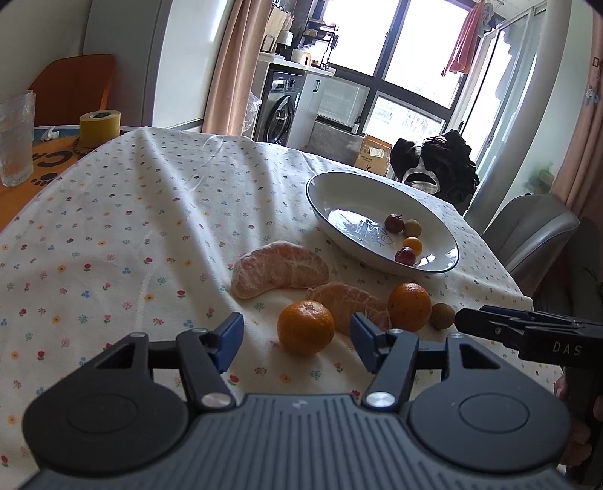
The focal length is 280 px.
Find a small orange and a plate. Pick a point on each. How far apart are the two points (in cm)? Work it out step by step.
Small orange: pixel (306, 325), depth: about 17.8 cm
Plate: pixel (350, 204), depth: about 37.9 cm
Difference in the image plane: about 13.1 cm
Depth difference = 37.9 - 17.8 = 20.1 cm
Total distance = sqrt(difference in the image plane^2 + depth difference^2) = sqrt(13.1^2 + 20.1^2) = 24.0 cm
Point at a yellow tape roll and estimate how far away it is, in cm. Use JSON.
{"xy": [99, 126], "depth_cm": 34.8}
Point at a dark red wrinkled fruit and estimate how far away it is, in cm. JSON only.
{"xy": [407, 256], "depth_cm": 29.4}
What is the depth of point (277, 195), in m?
0.354
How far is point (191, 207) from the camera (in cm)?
28.2
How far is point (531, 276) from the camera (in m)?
0.935
